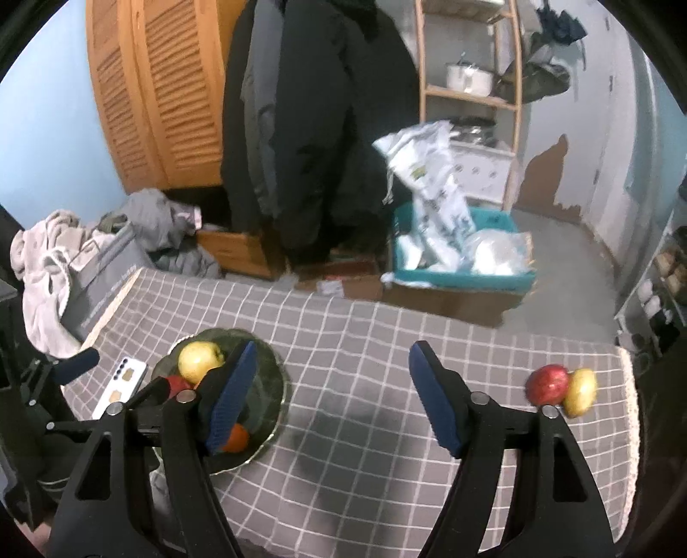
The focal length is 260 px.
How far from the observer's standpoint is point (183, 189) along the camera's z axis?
93.7 cm

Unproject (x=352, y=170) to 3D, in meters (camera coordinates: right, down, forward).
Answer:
(0.050, -0.271, 0.628)

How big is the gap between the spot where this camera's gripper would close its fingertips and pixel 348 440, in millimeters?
232

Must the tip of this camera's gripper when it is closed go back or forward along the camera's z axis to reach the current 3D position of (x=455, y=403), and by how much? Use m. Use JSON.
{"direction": "back", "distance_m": 0.059}

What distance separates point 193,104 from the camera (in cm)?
58.3

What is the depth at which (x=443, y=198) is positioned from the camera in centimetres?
59.5

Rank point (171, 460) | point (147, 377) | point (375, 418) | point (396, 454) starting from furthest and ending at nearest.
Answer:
1. point (147, 377)
2. point (375, 418)
3. point (396, 454)
4. point (171, 460)

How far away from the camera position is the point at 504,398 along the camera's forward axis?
0.309 m

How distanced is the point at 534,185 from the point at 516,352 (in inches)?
58.54

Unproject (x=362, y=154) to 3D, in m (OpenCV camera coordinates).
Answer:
(0.070, -0.287, 0.566)

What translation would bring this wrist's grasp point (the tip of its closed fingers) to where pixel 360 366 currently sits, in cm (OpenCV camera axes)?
(3.8, 8.9, 23.1)

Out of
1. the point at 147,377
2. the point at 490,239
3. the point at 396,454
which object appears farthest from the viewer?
the point at 490,239

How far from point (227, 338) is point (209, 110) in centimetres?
64.0

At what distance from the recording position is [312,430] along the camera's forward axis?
0.294 m

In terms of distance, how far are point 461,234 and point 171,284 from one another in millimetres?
679

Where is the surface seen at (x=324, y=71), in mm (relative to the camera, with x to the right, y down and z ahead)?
(-17, -444, 441)

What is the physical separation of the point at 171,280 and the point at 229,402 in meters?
0.559

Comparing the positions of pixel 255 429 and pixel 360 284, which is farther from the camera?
pixel 360 284

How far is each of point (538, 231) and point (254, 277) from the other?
1553 mm

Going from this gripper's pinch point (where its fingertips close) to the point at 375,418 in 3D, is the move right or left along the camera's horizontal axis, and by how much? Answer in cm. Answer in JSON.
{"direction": "right", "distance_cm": 5.5}

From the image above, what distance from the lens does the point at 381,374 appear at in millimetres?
356

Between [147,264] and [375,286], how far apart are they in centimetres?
67.2

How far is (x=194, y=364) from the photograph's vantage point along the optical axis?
342mm

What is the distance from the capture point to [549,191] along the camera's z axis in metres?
1.199

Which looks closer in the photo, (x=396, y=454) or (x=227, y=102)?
(x=396, y=454)

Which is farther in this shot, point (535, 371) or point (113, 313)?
point (113, 313)

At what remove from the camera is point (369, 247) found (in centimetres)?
93.5
